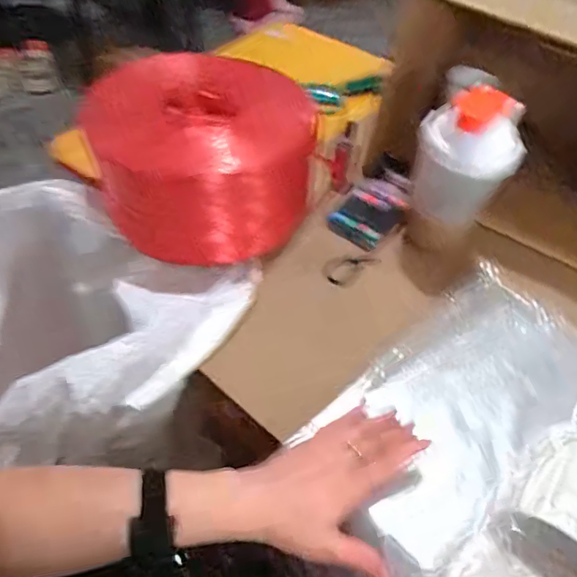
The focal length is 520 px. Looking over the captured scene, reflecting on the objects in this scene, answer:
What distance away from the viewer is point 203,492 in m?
0.44

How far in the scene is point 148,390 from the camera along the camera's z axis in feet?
1.65

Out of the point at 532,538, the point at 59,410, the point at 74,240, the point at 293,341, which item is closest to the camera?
the point at 532,538

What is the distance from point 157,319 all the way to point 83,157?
1.012 ft

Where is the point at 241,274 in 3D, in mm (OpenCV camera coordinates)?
(-53, -15, 582)

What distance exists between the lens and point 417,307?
0.60 m

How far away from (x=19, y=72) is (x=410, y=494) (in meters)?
1.84

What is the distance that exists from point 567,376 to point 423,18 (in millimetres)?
467

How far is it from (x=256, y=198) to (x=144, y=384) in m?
0.22

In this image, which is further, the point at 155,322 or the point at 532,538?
the point at 155,322

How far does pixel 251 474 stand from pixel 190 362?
12.4 centimetres

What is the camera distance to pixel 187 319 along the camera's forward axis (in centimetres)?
52.3

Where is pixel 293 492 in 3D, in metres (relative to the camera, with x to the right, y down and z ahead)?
(0.004, 0.172, 0.435)

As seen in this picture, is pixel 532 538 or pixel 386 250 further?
pixel 386 250

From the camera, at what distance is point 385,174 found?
689mm

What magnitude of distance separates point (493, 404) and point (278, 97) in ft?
1.38

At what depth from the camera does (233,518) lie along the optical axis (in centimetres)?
42.8

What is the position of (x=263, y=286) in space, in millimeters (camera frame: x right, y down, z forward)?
(-28, -2, 586)

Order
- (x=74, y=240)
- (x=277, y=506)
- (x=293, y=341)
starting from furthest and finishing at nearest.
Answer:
(x=74, y=240) > (x=293, y=341) > (x=277, y=506)

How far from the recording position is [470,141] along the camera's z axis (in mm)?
523

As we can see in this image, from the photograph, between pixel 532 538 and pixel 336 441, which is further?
pixel 336 441

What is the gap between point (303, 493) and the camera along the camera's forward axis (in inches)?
17.08

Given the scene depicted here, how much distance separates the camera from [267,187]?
0.57 meters
